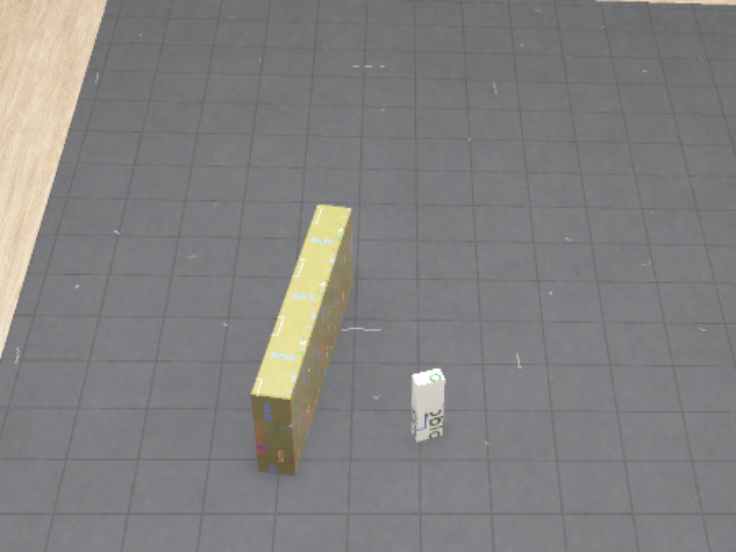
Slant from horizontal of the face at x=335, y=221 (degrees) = 1 deg
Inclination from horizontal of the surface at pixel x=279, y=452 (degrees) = 90 deg
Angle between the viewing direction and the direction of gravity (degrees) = 49 deg
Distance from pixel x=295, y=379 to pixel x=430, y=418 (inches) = 4 inches
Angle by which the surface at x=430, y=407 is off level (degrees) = 90 deg
